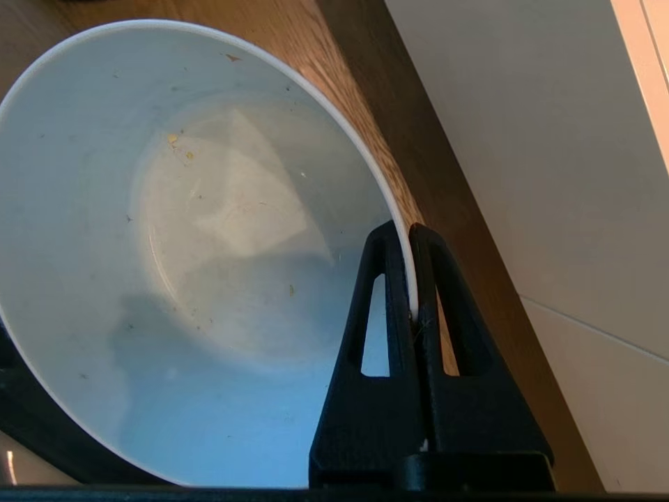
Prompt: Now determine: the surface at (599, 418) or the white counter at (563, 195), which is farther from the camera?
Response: the surface at (599, 418)

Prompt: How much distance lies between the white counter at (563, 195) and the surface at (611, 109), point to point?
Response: 11.0 cm

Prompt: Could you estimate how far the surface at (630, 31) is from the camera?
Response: 24.4 cm

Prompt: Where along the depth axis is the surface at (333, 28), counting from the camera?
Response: 61.9 cm

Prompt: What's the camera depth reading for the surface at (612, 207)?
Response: 32.2 cm

